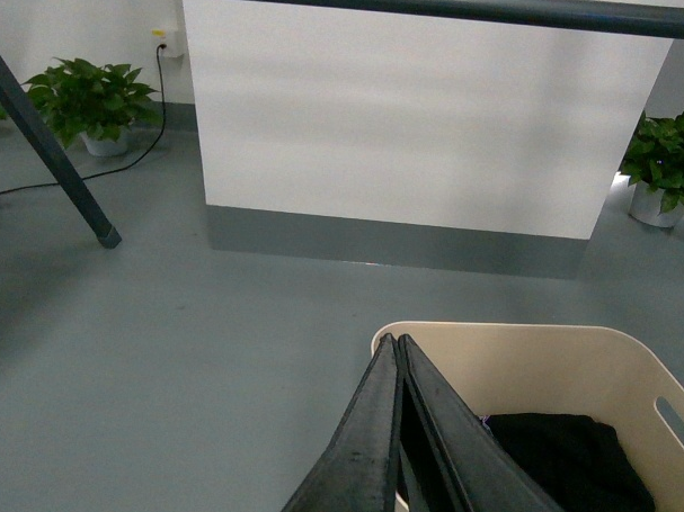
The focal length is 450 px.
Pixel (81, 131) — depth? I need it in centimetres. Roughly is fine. 141 centimetres
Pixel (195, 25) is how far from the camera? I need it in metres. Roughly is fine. 0.83 metres
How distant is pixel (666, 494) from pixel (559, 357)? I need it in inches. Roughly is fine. 8 inches
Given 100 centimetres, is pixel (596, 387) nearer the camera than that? Yes
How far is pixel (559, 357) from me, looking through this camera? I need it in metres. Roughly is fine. 0.62 metres
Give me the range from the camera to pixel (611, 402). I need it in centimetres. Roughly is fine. 62 centimetres
